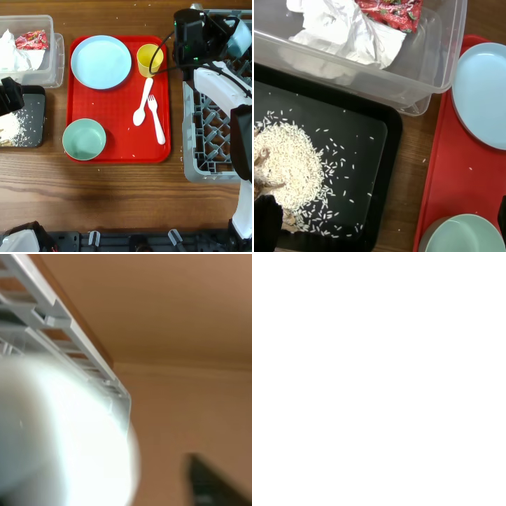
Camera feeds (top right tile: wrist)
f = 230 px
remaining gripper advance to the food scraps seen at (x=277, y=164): 15.9 centimetres
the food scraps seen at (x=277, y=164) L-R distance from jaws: left 13.9 centimetres
